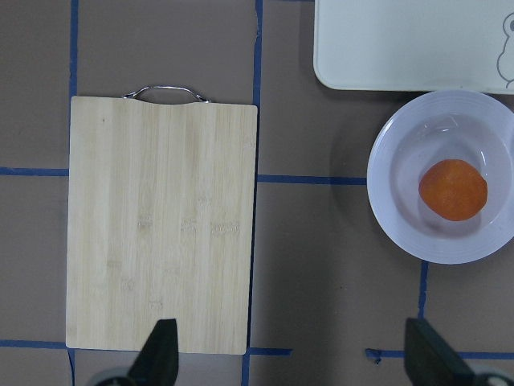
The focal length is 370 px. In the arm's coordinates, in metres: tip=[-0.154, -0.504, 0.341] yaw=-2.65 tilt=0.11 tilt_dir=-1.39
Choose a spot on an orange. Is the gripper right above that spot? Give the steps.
Orange: pixel (452, 186)
Spot straight below the gripper: (262, 234)
Offset right in the picture: about 0.224 m
Offset up in the picture: about 0.057 m
Picture right, in the arm's axes = (cos(yaw), sin(yaw)) = (cos(-2.65), sin(-2.65)) = (-0.882, -0.472)
Picture up, in the arm's axes = (-sin(yaw), cos(yaw)) = (0.472, -0.882)
Move = offset right * picture right + offset up * picture up = 0.224 * (-0.882, -0.472) + 0.057 * (0.472, -0.882) = (-0.171, -0.156) m
New position = tip + move = (-0.154, -0.504) + (-0.171, -0.156) = (-0.325, -0.660) m
Length of the move = sqrt((-0.171)^2 + (-0.156)^2) = 0.231 m
Lined up (within 0.02 m)? 0.231 >= 0.02, so no
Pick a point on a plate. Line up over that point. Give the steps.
Plate: pixel (446, 124)
Spot straight below the gripper: (262, 234)
Offset right in the picture: about 0.242 m
Offset up in the picture: about 0.139 m
Picture right, in the arm's axes = (cos(yaw), sin(yaw)) = (cos(-2.65), sin(-2.65)) = (-0.882, -0.472)
Picture up, in the arm's axes = (-sin(yaw), cos(yaw)) = (0.472, -0.882)
Move = offset right * picture right + offset up * picture up = 0.242 * (-0.882, -0.472) + 0.139 * (0.472, -0.882) = (-0.148, -0.237) m
New position = tip + move = (-0.154, -0.504) + (-0.148, -0.237) = (-0.302, -0.741) m
Length of the move = sqrt((-0.148)^2 + (-0.237)^2) = 0.279 m
Lined up to begin with (within 0.02 m)? 0.279 >= 0.02, so no
